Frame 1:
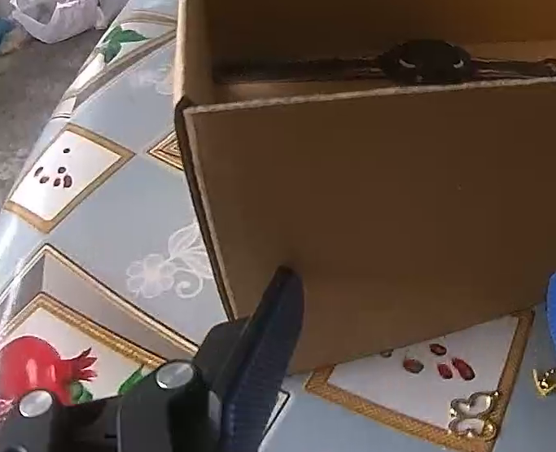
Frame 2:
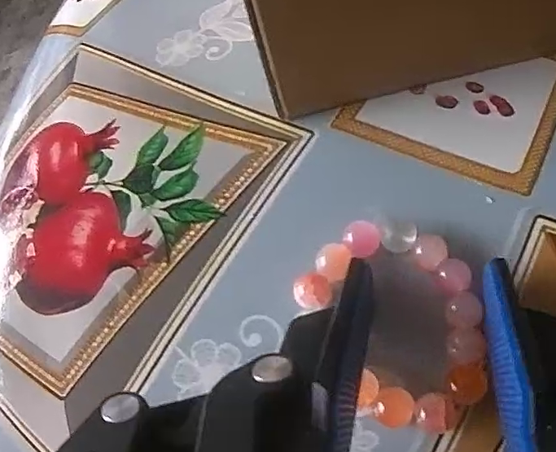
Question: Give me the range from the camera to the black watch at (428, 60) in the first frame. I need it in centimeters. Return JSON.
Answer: {"estimate_cm": 28.8}

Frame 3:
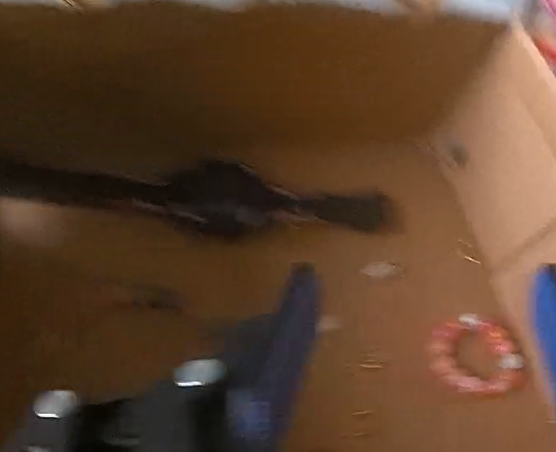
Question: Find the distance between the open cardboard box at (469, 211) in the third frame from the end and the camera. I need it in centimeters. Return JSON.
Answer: {"estimate_cm": 12.3}

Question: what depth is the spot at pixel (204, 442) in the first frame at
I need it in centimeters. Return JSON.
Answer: {"estimate_cm": 7.5}

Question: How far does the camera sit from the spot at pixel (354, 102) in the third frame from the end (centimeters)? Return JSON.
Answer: {"estimate_cm": 9.3}

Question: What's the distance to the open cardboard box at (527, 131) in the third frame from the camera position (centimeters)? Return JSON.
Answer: {"estimate_cm": 24.0}

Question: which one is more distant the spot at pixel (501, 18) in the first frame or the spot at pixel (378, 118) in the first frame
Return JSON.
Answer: {"estimate": "spot at pixel (501, 18) in the first frame"}

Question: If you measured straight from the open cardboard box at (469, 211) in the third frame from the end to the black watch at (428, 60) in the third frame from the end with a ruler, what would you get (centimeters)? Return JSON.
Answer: {"estimate_cm": 19.7}

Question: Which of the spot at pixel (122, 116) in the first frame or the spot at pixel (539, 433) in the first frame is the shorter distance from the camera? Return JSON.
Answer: {"estimate": "spot at pixel (539, 433) in the first frame"}

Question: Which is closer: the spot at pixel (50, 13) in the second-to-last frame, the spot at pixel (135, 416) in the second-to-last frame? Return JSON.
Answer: {"estimate": "spot at pixel (135, 416) in the second-to-last frame"}

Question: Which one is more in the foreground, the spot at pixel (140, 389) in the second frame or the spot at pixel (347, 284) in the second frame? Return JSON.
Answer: {"estimate": "spot at pixel (347, 284) in the second frame"}

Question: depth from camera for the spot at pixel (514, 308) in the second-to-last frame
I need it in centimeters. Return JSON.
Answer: {"estimate_cm": 9.2}

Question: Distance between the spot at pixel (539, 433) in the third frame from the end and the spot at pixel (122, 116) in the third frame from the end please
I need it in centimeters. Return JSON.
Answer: {"estimate_cm": 26.7}

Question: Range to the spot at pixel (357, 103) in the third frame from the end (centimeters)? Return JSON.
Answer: {"estimate_cm": 9.3}

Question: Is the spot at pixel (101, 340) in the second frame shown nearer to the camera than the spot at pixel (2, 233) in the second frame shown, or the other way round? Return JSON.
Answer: {"estimate": "spot at pixel (101, 340) in the second frame shown"}

